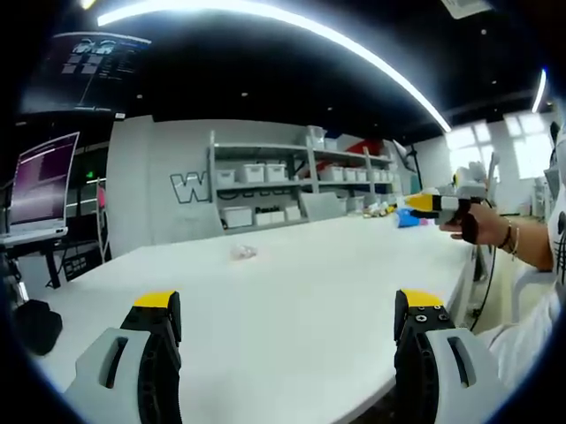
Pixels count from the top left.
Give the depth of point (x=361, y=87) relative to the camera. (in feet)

8.1

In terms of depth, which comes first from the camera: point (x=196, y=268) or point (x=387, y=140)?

point (x=196, y=268)

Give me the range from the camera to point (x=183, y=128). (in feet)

8.5

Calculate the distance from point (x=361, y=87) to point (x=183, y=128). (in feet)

10.2

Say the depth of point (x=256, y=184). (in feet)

8.0

